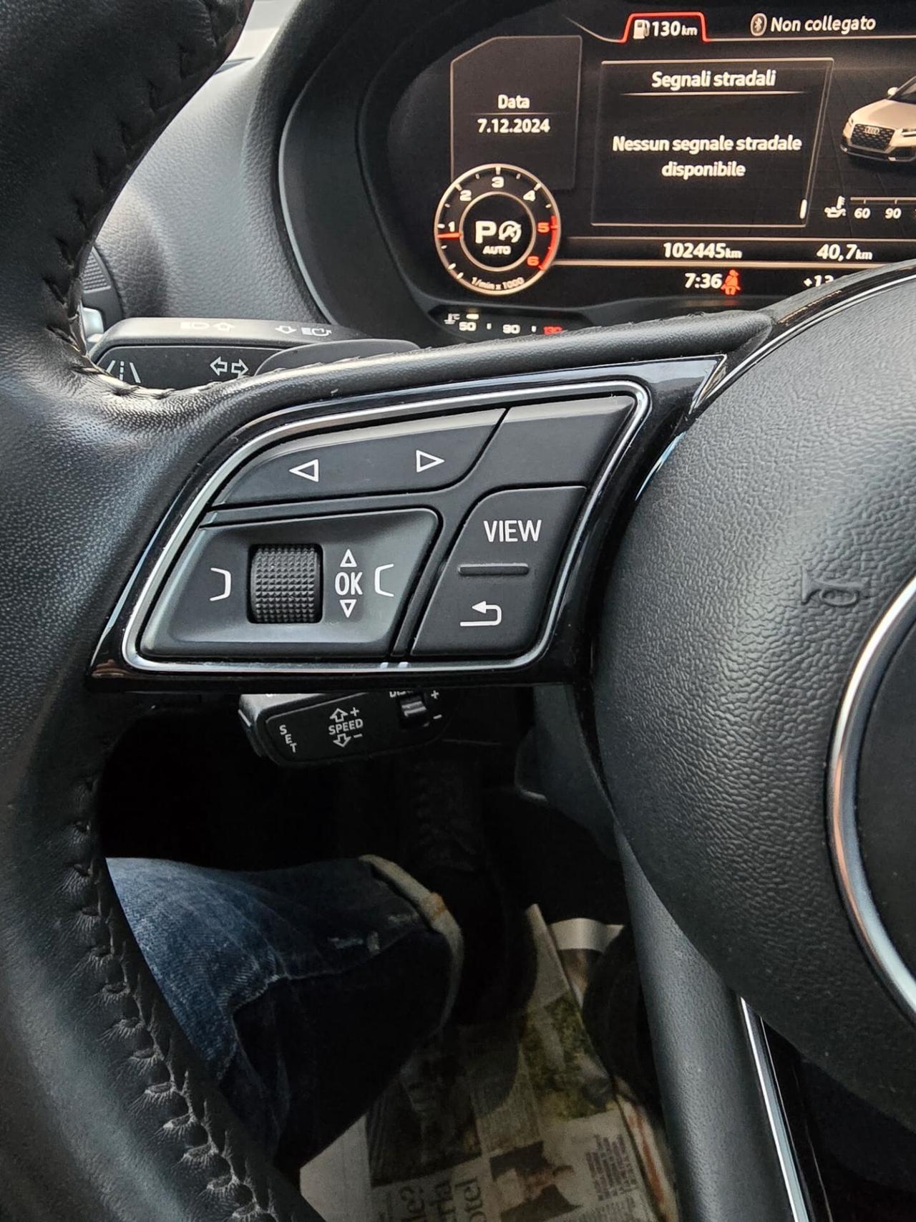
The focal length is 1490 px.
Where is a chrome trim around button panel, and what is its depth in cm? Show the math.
Pixel: (337, 425)
Endpoints: (103, 638), (649, 411)
Size in the image = sqrt((649 - 103)^2 + (638 - 411)^2) = 591 px
Physical size ≈ 9.5 cm
Depth = focal length * physical size / size in the image = 1490 * 9.5 / 591 = 24.0 cm
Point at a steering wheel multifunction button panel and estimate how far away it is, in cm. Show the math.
Pixel: (386, 537)
Endpoints: (122, 637), (646, 409)
Size in the image = sqrt((646 - 122)^2 + (637 - 409)^2) = 571 px
Physical size ≈ 9.2 cm
Depth = focal length * physical size / size in the image = 1490 * 9.2 / 571 = 24.0 cm
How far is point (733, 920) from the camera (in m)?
0.229
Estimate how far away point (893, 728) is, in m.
0.215
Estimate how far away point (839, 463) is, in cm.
21.8
